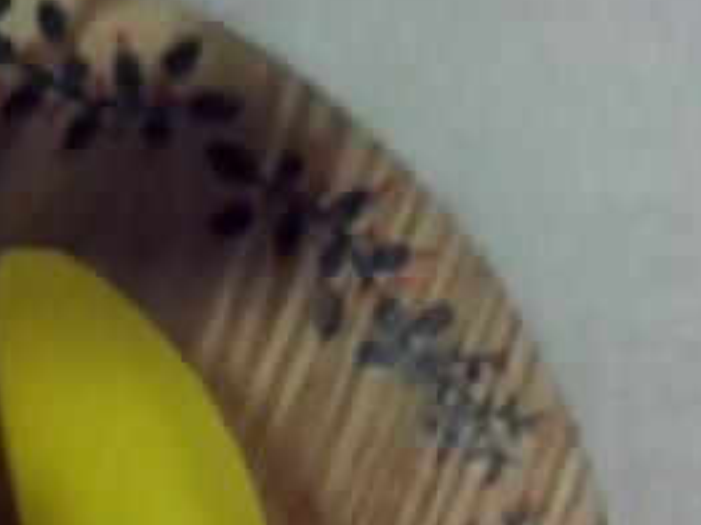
> What's the camera's distance to the spot at pixel (697, 374)? Answer in mm. No need to be exact. Number only.
236
> Which one is closer to the lens, the spot at pixel (313, 227) or the spot at pixel (697, 310), in this image?
spot at pixel (313, 227)
> I need to know: is the spot at pixel (166, 155) nearer the camera than the spot at pixel (635, 113) is?
yes
> depth of the spot at pixel (478, 19)
Answer in mm. No need to be exact. Number only.
231
> Find the depth of the spot at pixel (377, 347). Answer in mm. No need to be exact. Number only.
204
